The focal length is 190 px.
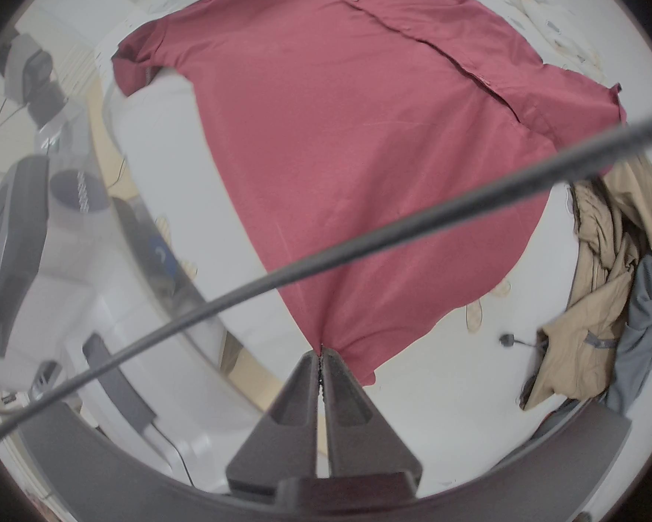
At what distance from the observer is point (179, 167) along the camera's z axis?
138 millimetres

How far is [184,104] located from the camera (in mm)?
132

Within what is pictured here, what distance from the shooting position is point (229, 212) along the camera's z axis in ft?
0.442

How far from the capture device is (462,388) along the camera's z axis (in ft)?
0.435

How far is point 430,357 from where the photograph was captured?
0.437 ft

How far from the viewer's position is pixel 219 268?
0.464 ft

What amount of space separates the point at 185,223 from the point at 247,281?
7.9 centimetres

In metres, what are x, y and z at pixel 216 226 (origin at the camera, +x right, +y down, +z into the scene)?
(-0.086, -0.027, 0.138)

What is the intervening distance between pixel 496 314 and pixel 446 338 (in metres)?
0.052

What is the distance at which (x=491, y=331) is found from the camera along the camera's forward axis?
0.128m

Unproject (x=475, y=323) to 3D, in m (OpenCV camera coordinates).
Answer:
(0.120, 0.051, 0.128)

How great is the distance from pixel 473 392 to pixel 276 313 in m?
0.196

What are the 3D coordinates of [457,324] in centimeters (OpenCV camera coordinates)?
(10.2, 5.0, 12.8)

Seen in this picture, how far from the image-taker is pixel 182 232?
0.472ft

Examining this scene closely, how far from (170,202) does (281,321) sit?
0.148 m

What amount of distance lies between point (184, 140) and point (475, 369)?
33.8 cm

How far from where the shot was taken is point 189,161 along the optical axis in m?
0.136
